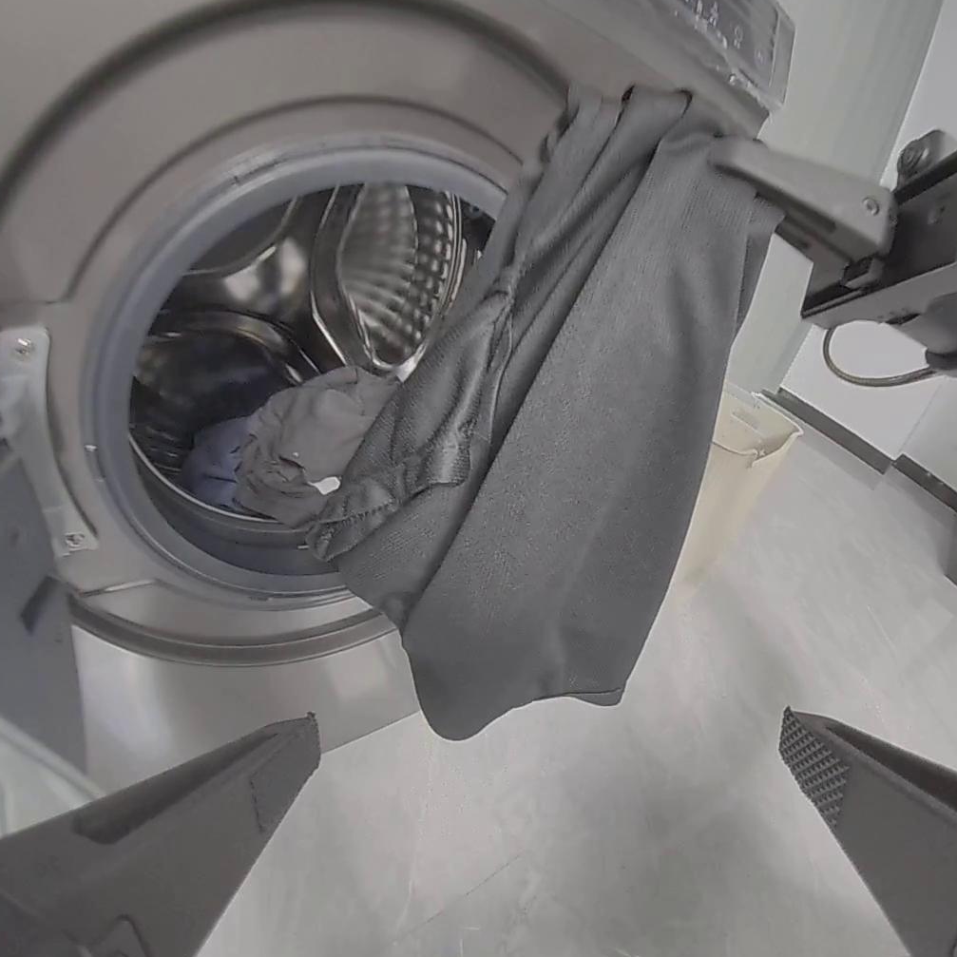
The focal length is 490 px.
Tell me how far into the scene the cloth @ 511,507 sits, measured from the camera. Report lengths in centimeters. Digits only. 18.0
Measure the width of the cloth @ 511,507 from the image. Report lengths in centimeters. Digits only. 11.7
